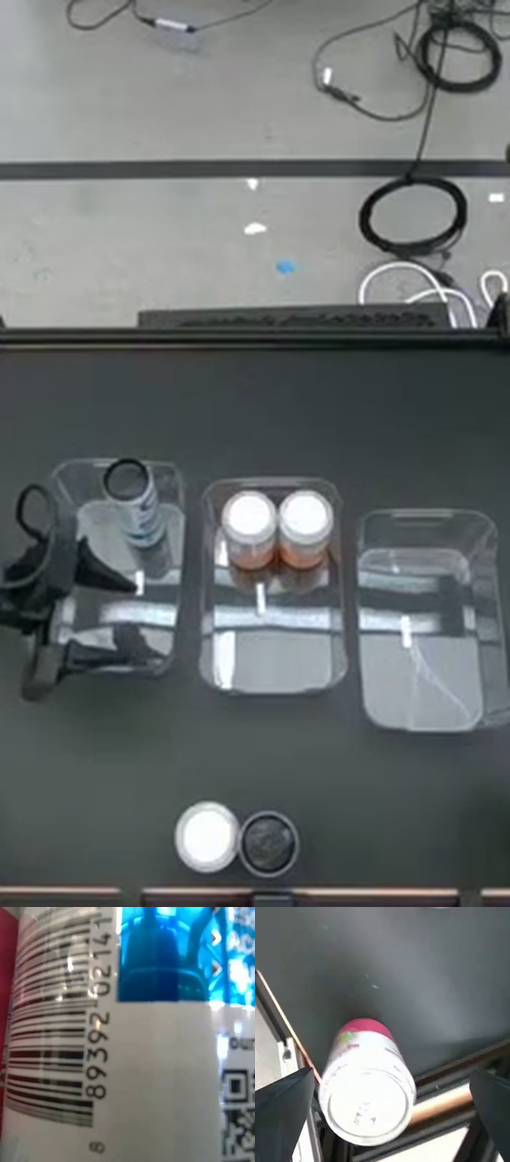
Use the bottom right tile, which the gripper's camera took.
Is the fingertip distance to the pink-sided can seen at [367, 1083] shorter than 50 millimetres? Reply YES or NO.
YES

